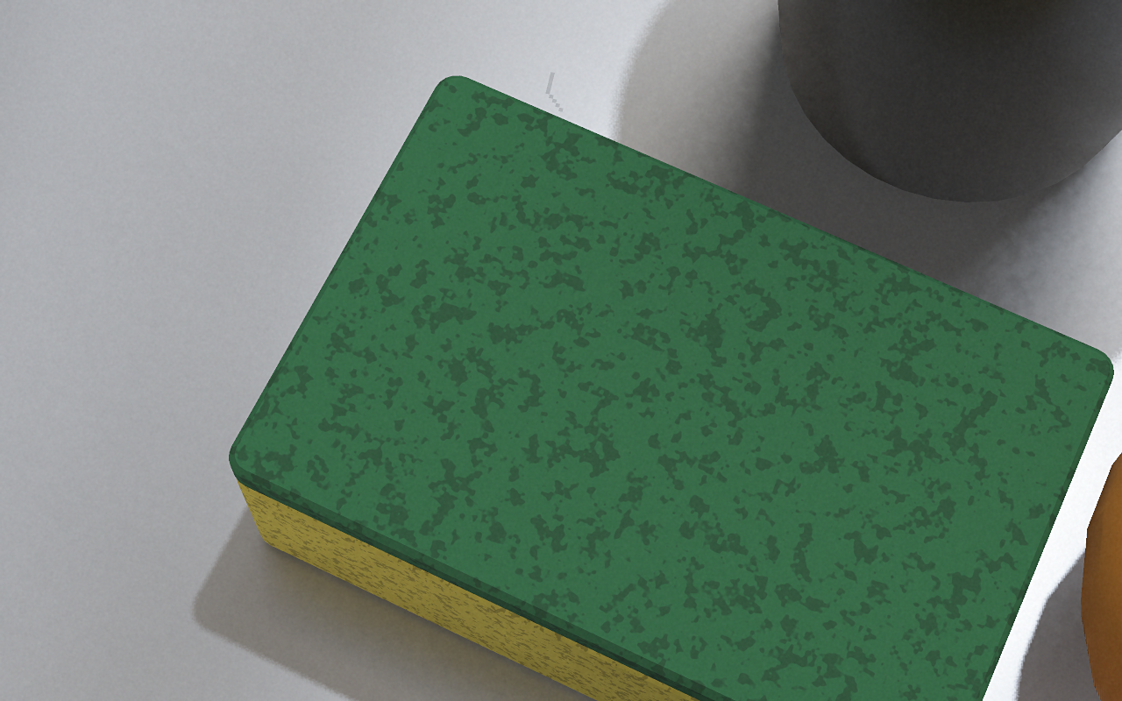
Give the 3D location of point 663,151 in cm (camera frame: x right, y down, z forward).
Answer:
(1.8, -3.4, 35.5)

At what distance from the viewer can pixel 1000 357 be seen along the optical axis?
301mm

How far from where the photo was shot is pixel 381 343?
30.1 cm

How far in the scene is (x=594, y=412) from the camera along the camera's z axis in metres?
0.297

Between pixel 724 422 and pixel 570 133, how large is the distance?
51mm

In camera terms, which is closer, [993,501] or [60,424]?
[993,501]

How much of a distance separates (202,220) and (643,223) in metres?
0.084

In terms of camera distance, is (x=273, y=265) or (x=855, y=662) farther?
(x=273, y=265)

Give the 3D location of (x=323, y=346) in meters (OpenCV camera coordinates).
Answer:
(-0.035, -0.001, 0.300)

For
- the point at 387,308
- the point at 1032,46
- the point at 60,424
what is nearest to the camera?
the point at 1032,46

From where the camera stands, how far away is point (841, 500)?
0.961 feet

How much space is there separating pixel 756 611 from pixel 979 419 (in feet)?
0.143

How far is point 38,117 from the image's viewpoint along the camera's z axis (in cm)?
35.6

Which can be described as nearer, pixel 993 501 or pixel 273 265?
pixel 993 501

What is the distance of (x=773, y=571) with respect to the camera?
0.289 metres

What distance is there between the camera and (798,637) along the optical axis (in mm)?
285

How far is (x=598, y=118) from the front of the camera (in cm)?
35.7

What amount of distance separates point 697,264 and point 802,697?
6.6 centimetres

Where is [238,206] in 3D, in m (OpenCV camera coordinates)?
(-0.055, -0.024, 0.350)

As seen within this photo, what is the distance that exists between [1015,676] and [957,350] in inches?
2.22

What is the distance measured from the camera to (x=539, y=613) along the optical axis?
0.287 meters

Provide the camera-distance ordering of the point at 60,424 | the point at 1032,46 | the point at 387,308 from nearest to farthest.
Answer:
the point at 1032,46 < the point at 387,308 < the point at 60,424
